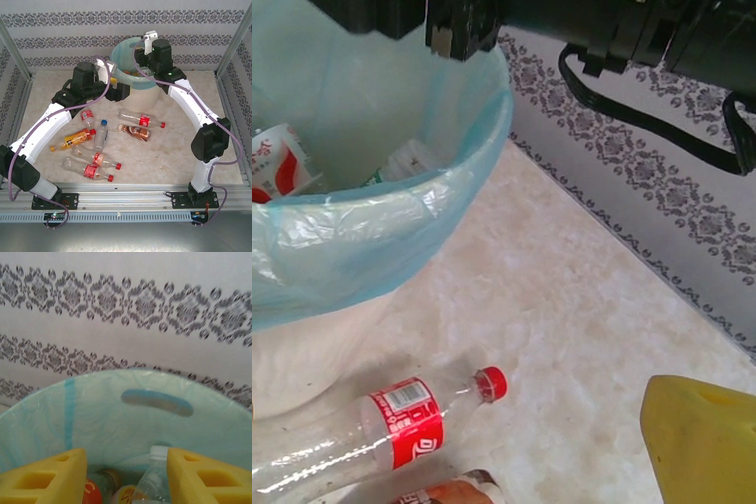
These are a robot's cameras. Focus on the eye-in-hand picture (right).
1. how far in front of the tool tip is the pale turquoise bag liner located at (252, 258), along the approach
6.8 centimetres
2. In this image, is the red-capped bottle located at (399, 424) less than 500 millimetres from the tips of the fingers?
yep
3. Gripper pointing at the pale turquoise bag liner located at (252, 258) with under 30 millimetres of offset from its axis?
nope
